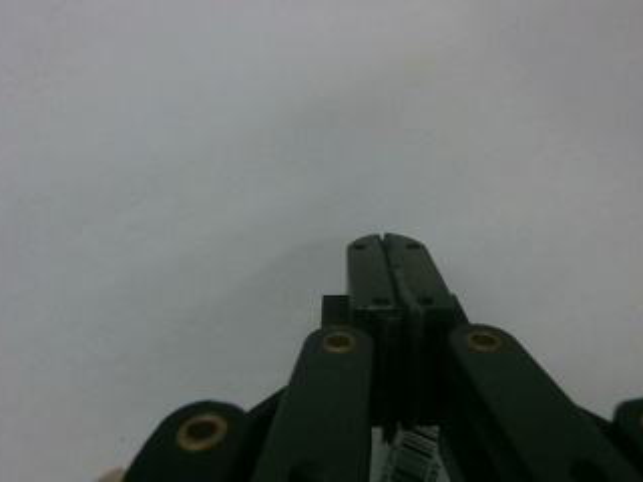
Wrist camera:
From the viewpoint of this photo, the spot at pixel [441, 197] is 13.1 cm away.
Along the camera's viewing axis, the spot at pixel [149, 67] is 15.9 cm out.
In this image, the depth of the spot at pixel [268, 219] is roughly 13.3 cm.
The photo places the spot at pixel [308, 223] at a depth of 13.2 cm.
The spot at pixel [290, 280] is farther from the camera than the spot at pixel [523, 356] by 6.0 cm.
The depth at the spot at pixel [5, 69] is 16.4 cm.
